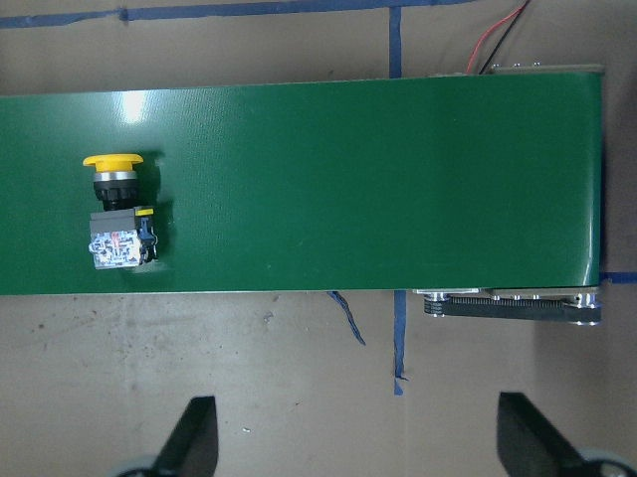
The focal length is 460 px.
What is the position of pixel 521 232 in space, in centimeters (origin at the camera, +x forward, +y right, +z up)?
(33.2, 14.4, 0.5)

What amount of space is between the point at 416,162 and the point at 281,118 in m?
0.102

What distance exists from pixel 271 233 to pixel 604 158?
0.950ft

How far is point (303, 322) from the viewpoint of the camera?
41.7cm

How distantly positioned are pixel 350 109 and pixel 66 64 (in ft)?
0.877

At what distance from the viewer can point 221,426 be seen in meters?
0.428

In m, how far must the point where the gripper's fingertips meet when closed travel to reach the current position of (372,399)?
0.276

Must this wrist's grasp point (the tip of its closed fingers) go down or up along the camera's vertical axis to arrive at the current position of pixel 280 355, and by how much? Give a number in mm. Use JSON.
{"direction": "down", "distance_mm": 49}

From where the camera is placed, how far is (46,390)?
433mm

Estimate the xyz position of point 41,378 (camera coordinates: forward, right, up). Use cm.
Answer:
(43.3, -26.2, -13.1)

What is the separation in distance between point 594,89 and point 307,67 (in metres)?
0.222

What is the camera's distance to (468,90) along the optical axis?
32.6 cm

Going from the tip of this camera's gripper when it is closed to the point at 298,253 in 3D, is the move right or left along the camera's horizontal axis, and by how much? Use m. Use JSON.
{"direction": "left", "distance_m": 0.028}

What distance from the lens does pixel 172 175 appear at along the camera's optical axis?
1.119 ft

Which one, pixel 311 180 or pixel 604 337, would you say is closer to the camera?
pixel 311 180

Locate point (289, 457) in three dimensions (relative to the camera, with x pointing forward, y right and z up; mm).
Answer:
(427, -29, -203)

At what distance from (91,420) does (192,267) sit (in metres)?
0.212

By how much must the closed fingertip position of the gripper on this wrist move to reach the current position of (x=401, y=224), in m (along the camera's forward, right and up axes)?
(0.175, 0.047, 0.068)

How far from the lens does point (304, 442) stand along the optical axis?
1.395 ft

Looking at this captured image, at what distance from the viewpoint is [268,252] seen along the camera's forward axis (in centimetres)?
34.1

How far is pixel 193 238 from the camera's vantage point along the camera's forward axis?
0.343m

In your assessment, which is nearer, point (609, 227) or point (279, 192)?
point (279, 192)

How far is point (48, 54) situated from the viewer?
41.0cm

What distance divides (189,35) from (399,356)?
338 mm
